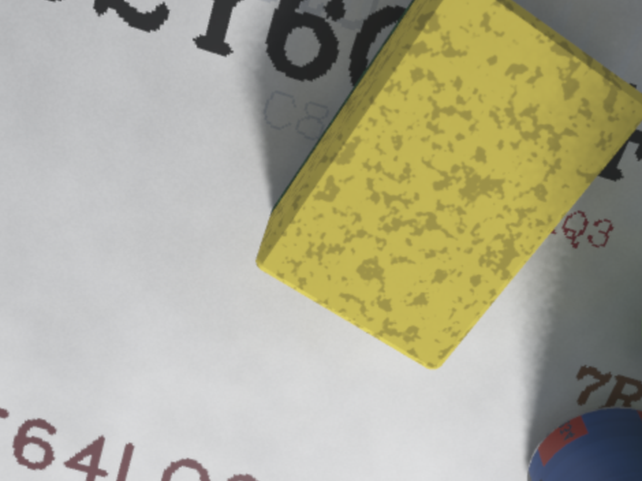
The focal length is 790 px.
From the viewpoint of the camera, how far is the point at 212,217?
0.231m

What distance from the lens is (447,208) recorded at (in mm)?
187

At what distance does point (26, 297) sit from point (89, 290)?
20 millimetres

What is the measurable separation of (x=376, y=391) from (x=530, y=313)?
5.5 centimetres

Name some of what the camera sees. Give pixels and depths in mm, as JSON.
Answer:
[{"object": "sponge", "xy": [445, 167], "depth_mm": 183}]

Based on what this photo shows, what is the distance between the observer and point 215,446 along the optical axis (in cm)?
26.3

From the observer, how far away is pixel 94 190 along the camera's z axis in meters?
0.230

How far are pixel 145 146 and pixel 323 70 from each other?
0.181 feet

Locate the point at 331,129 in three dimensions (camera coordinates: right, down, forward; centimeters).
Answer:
(0.3, -2.9, 20.5)

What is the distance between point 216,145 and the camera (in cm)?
22.2

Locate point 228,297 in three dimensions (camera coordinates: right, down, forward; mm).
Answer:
(-28, 17, 241)

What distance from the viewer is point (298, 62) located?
21.2 centimetres

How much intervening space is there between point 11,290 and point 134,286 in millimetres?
38

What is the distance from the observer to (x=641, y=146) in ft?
0.707

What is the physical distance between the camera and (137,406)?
258 mm
